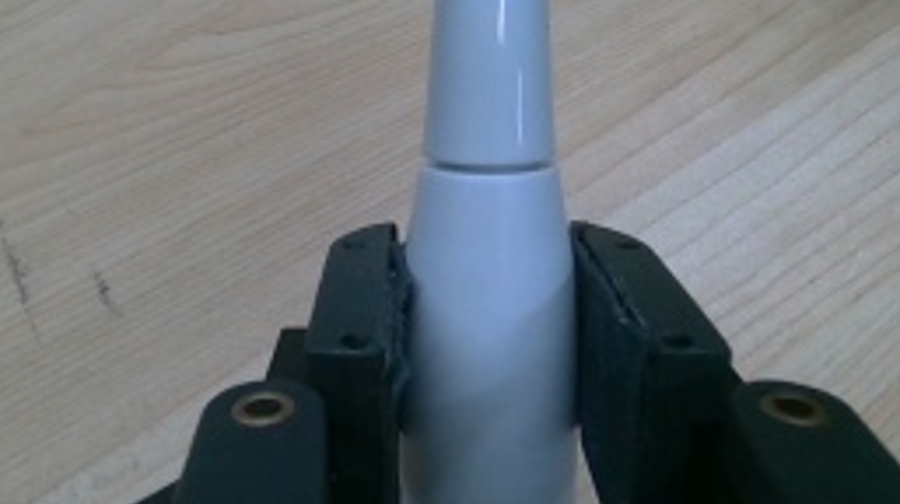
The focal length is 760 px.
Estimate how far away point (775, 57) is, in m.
0.22
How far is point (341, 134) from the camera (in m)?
0.23
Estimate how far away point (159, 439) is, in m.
0.19
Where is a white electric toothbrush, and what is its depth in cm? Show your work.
Pixel: (485, 418)
Edge pixels: (407, 243), (568, 246)
Size in the image = √((568 − 407)² + (246 − 243)²) = 161 px
True size ≈ 1.9 cm
Distance from the camera = focal length × true size ÷ size in the image = 760 × 1.9 ÷ 161 = 9.0 cm
